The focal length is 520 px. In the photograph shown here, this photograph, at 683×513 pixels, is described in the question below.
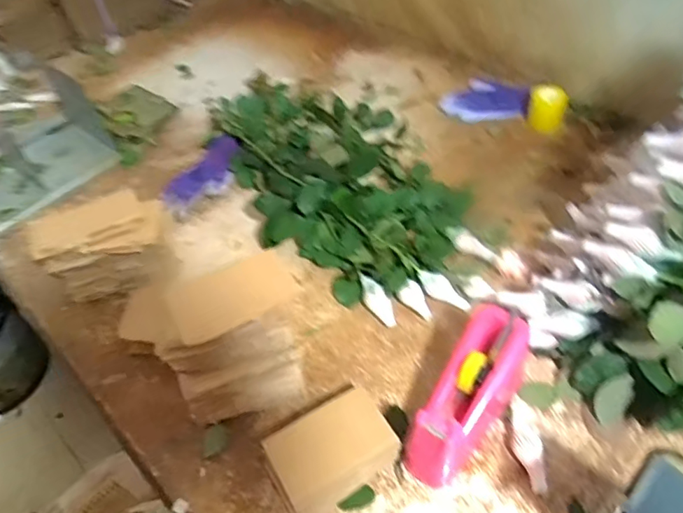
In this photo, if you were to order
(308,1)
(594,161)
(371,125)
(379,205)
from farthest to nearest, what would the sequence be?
(308,1) → (371,125) → (594,161) → (379,205)

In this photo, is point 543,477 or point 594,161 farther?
point 594,161

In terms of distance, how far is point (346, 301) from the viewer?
788 mm

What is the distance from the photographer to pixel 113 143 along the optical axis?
1.033 m

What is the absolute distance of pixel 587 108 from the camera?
1.082 metres

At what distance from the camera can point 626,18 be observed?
93.3cm

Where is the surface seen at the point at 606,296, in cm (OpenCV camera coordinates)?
(32.9, 5.0, 64.9)

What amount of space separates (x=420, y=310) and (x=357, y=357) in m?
0.119

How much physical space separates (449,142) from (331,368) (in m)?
0.527

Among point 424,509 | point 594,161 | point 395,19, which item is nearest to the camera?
point 424,509

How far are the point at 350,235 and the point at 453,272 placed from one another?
0.172 metres

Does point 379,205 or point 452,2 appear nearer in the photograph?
point 379,205

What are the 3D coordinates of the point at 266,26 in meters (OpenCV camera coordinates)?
(-0.201, -0.615, 1.398)

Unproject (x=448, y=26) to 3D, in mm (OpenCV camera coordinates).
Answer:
(243, -524, 1191)

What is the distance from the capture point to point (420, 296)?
0.776 m

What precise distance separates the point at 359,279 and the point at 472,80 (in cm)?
60.6

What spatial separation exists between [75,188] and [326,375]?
656 millimetres

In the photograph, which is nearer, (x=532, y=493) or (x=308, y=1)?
(x=532, y=493)

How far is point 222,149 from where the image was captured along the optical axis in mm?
1030

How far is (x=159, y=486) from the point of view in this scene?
635 millimetres

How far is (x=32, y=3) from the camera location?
1.295 metres

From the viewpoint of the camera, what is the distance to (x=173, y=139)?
42.42 inches

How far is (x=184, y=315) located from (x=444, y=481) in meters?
0.357
